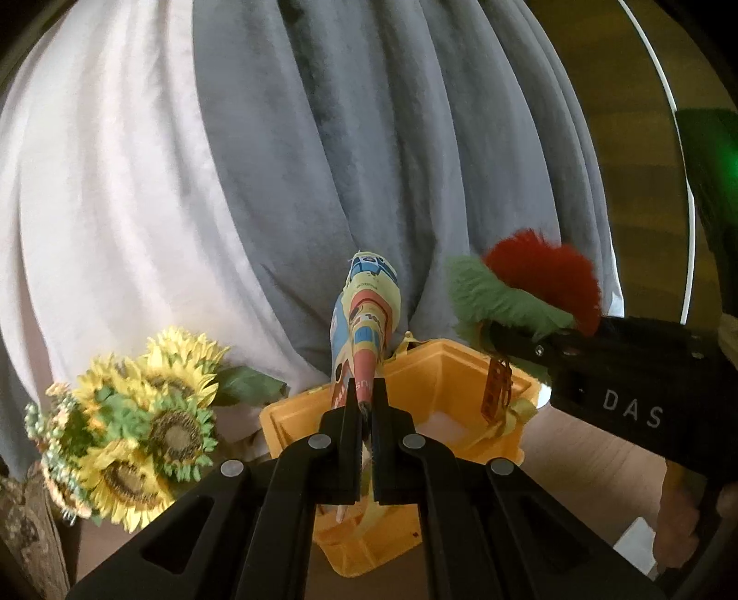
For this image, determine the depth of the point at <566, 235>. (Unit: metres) Approx. 0.415 metres.
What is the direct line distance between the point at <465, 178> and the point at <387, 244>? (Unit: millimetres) Approx. 200 millimetres.
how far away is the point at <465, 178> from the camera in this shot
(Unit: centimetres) Approx. 43.5 centimetres.
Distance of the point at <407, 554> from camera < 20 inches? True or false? True.
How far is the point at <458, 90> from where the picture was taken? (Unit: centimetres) Approx. 35.8 centimetres.
